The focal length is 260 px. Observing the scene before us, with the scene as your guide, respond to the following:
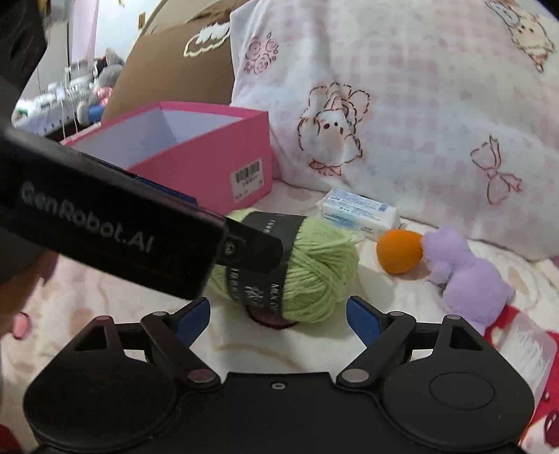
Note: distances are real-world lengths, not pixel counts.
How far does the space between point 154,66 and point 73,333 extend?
2.182 feet

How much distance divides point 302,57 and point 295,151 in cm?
14.4

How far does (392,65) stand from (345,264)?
26.7 cm

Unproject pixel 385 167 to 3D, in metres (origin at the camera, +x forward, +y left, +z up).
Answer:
(0.274, -0.124, 0.087)

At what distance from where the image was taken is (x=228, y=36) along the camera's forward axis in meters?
0.40

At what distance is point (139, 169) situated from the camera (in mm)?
184

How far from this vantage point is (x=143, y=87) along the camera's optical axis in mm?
538

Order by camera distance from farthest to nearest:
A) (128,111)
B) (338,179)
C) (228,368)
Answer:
(128,111), (338,179), (228,368)

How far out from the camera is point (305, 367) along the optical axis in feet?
0.54

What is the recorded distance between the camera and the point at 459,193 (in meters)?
0.23

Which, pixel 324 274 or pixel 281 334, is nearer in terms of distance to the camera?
pixel 324 274

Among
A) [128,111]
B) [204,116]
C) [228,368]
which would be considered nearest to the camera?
[228,368]

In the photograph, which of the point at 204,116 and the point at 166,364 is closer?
the point at 166,364

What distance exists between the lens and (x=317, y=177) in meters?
0.32

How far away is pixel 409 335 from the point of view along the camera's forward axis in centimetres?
7.7

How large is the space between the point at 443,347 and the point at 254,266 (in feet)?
0.26

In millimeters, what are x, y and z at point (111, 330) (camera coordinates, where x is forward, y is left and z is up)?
(70, 56, -30)

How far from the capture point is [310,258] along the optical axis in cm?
16.4

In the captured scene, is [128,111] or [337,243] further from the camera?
[128,111]

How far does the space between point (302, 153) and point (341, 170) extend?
0.06 m

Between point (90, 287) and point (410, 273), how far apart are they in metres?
0.32

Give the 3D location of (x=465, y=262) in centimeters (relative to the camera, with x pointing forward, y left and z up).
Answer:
(17.7, -15.7, -1.7)

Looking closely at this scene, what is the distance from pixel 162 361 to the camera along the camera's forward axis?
0.06m
